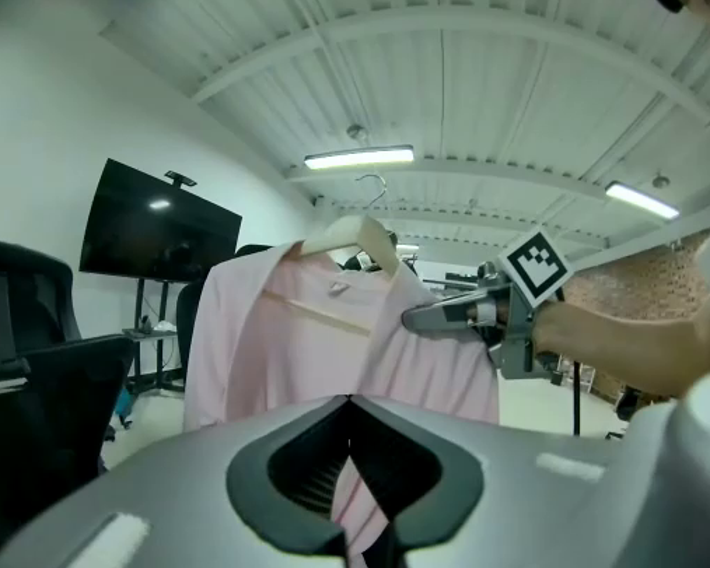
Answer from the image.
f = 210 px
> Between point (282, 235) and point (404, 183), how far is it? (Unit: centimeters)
About 198.0cm apart.
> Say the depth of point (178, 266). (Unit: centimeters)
The camera is 131.0cm from point (178, 266).
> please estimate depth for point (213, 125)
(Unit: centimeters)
Around 170.5cm.
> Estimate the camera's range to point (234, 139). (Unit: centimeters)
Around 199.7cm.
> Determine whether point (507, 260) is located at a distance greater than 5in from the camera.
Yes.
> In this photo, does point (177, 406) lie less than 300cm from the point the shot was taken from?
Yes.
